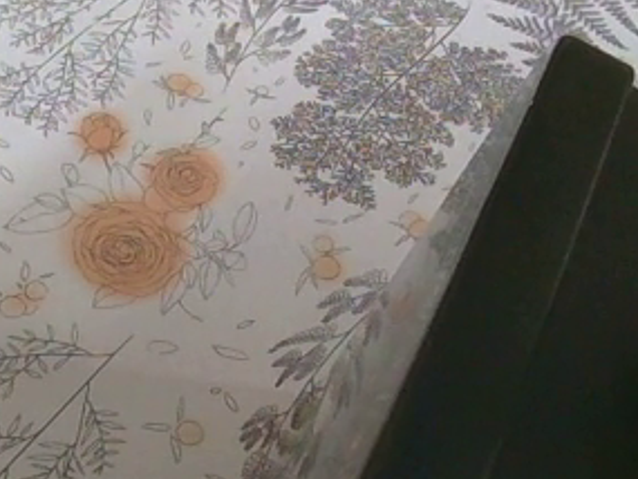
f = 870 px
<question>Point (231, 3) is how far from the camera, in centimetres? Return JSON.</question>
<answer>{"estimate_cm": 42.0}</answer>
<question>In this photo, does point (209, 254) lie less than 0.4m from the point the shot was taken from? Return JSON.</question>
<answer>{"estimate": true}</answer>
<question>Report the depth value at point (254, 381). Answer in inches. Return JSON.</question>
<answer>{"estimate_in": 12.2}</answer>
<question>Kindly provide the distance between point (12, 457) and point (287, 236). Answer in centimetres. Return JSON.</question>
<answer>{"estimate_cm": 13.7}</answer>
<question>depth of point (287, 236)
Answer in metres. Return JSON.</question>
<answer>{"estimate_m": 0.350}</answer>
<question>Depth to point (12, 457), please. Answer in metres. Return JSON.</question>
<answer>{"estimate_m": 0.271}</answer>
